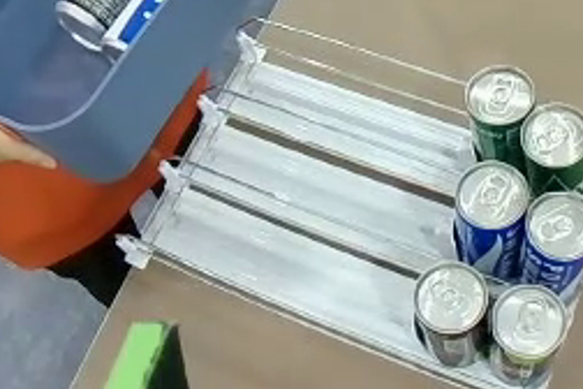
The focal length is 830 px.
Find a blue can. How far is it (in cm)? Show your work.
Position in the image: (493, 188)
Opposite edges: (457, 215), (524, 224)
Span in pixels = sqrt((524 - 457)^2 + (224 - 215)^2) = 68 px
Actual span: about 4.6 cm
Depth = focal length * actual span / span in pixels = 830 * 4.6 / 68 = 56.1 cm
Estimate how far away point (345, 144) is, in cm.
75.1
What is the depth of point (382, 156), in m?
0.743
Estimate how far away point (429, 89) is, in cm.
78.3
